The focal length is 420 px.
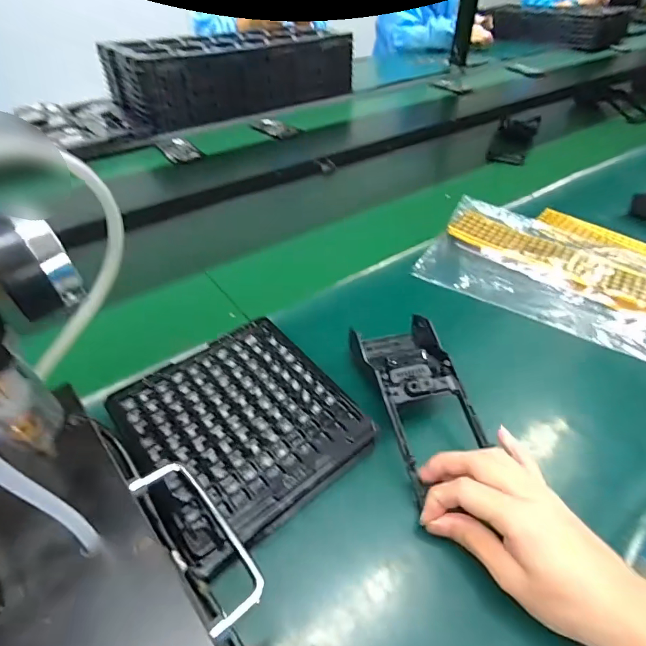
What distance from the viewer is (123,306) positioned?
595mm

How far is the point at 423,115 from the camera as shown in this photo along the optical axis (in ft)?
4.267

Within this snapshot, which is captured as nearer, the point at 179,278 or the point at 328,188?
the point at 179,278

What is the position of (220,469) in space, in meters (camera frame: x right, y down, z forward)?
(-0.075, 0.107, 0.305)

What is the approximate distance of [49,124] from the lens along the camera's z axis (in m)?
0.941

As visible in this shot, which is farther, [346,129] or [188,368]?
[346,129]

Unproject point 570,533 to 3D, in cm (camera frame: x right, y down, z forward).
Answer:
(14.8, 12.6, 25.3)

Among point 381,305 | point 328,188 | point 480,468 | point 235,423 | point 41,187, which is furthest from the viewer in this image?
point 41,187

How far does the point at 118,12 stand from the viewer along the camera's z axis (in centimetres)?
156.9

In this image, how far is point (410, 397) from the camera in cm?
35.5

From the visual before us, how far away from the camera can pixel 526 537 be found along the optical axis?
0.248 meters

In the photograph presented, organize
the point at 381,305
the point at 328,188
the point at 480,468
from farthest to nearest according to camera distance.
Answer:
the point at 328,188 > the point at 381,305 > the point at 480,468

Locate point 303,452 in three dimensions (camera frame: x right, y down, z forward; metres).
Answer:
(-0.015, 0.098, 0.316)

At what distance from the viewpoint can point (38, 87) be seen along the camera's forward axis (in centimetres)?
158.8

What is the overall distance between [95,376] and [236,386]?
11.25 inches

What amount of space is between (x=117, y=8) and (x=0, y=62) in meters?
0.454

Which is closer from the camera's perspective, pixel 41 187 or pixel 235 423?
pixel 235 423

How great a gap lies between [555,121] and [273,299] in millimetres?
868

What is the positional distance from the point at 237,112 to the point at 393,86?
46.5 cm

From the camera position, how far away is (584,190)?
70.5 centimetres

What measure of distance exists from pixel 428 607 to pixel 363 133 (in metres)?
1.237

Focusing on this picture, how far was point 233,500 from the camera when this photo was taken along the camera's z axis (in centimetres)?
28.8

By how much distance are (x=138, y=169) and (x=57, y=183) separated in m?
0.263
